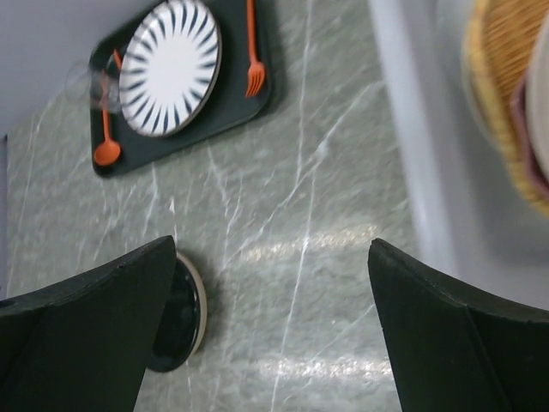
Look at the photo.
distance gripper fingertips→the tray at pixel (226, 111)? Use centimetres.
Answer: 32.6 centimeters.
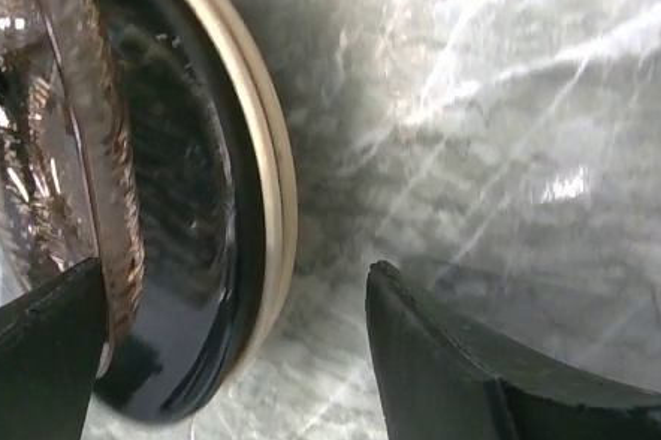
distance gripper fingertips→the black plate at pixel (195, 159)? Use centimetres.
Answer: 3.1 centimeters.
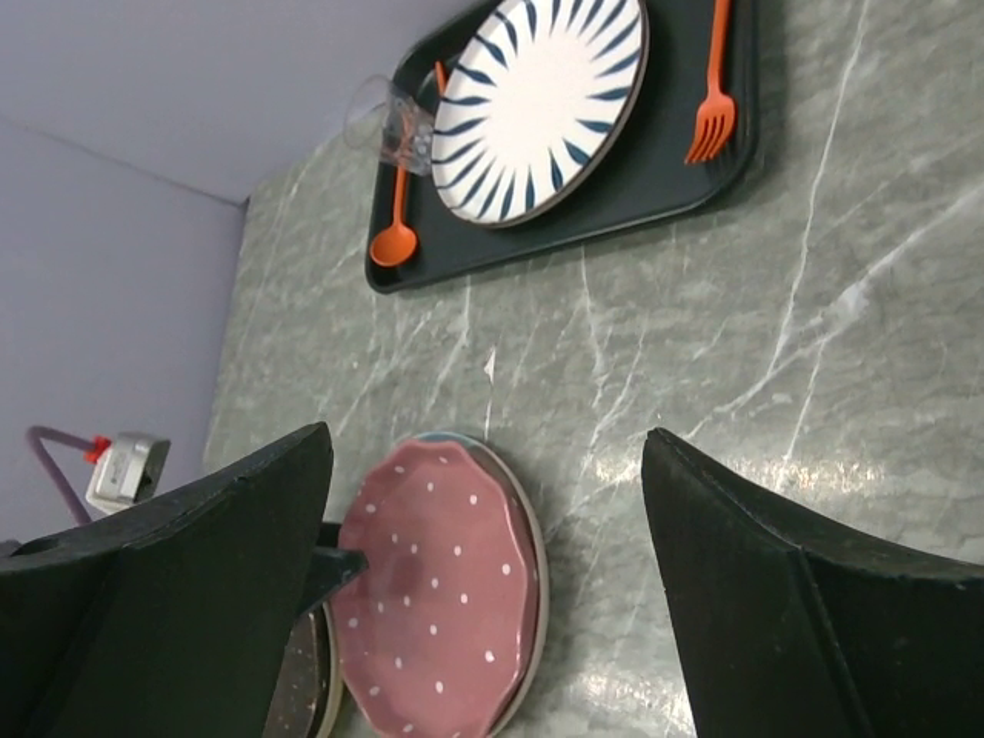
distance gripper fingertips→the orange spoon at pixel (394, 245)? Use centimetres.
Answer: 40.9 centimeters.
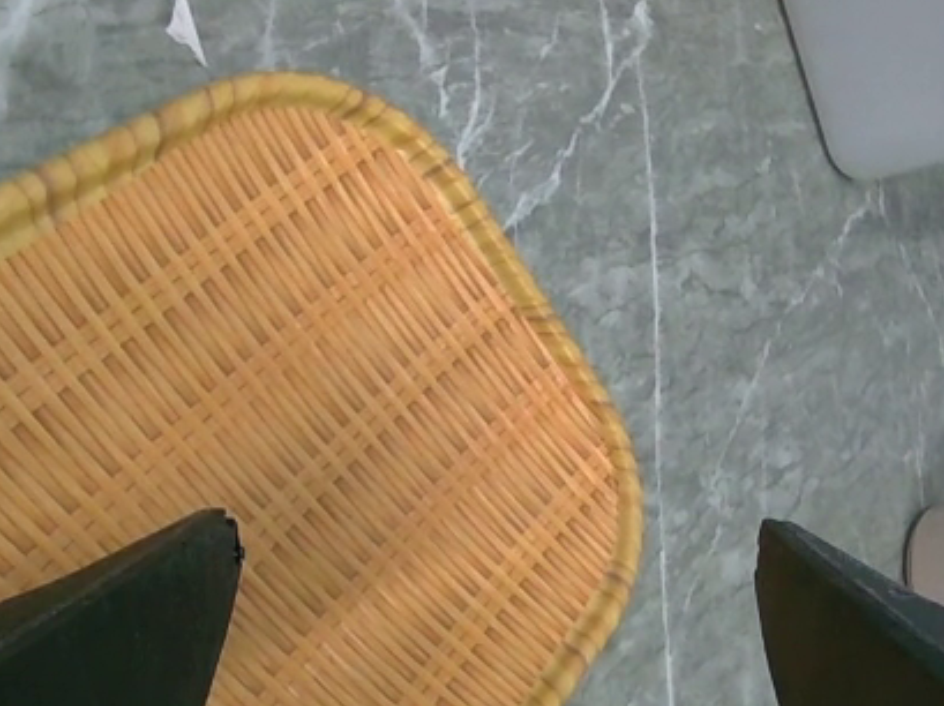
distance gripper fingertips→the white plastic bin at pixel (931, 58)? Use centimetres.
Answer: 42.3 centimeters.
